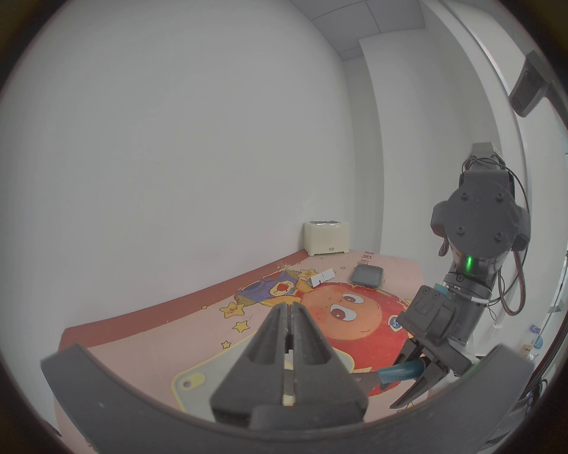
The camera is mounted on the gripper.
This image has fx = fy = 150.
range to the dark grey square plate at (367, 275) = 509 mm
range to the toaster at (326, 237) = 750 mm
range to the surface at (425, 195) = 1010 mm
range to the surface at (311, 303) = 389 mm
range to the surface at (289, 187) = 734 mm
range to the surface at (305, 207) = 842 mm
